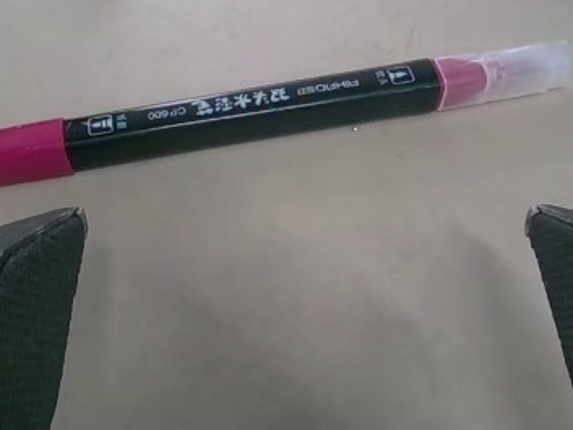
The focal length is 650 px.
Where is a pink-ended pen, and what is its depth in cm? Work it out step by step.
Position in the image: (221, 107)
Edge pixels: (235, 92), (243, 141)
Apparent span = sqrt((243 - 235)^2 + (141 - 92)^2) = 50 px
Physical span: about 1.0 cm
Depth = focal length * physical span / apparent span = 650 * 1.0 / 50 = 13.0 cm
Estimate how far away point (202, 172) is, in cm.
12.7
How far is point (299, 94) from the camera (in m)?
0.13
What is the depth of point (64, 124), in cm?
12.4
